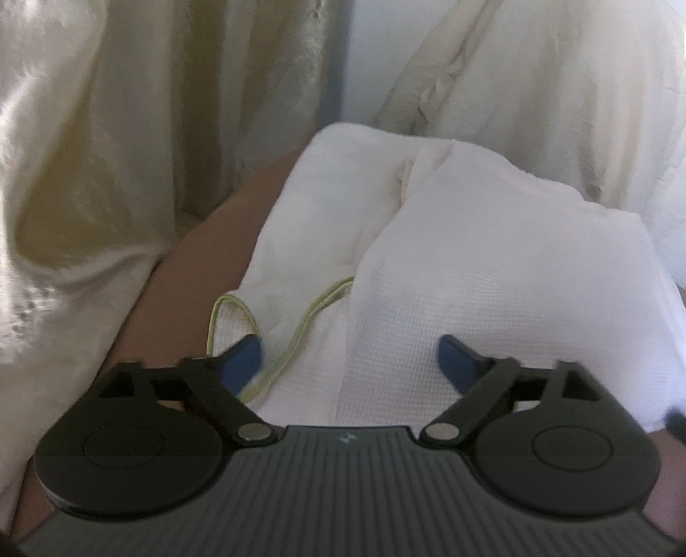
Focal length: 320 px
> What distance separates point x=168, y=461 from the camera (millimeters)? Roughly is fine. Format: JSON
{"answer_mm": 48}
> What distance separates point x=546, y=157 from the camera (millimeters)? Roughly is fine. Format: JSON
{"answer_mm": 519}
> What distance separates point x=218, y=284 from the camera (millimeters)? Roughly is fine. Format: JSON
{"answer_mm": 215}
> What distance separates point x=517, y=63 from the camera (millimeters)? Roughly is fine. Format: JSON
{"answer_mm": 450}
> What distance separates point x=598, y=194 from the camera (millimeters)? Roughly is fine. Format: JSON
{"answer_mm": 493}
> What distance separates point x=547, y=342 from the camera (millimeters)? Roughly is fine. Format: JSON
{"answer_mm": 151}
